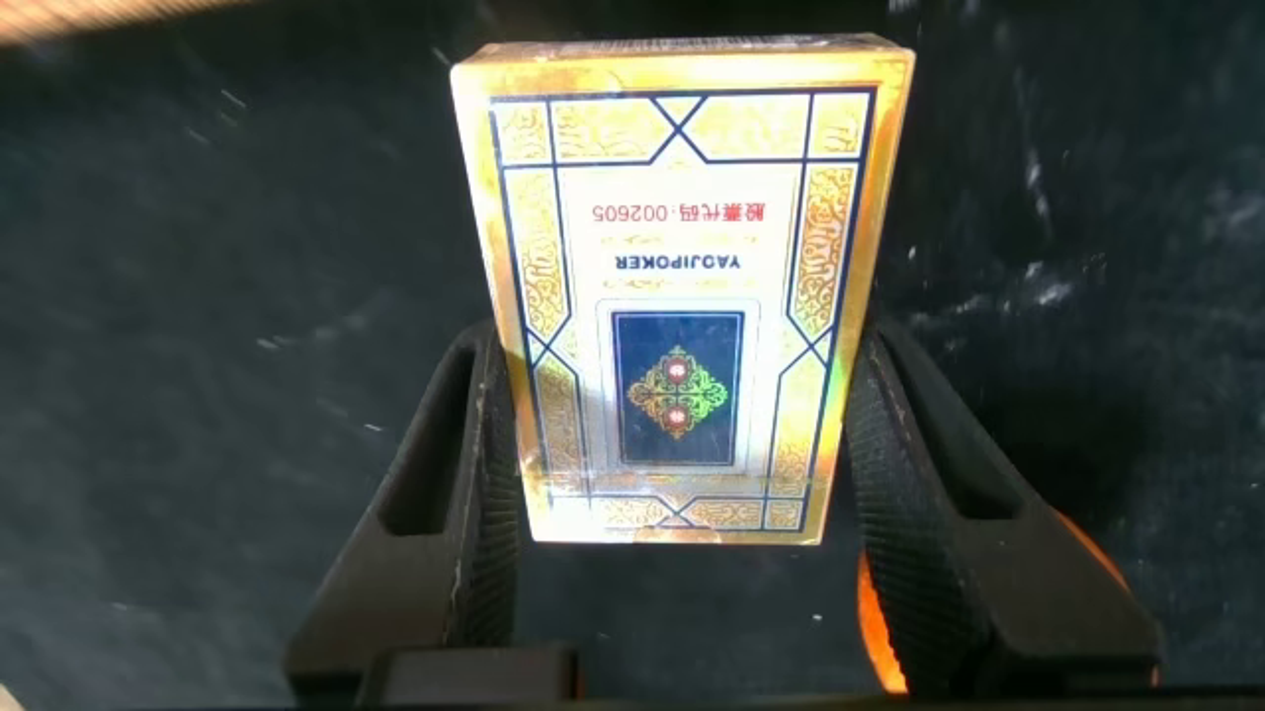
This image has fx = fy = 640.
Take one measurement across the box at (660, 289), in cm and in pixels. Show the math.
True size ≈ 5.8 cm
Edges: (491, 289), (868, 289)
Size in pixels = 868 - 491 = 377 px
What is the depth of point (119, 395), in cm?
24.4
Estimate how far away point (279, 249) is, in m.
0.204
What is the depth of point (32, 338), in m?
0.237
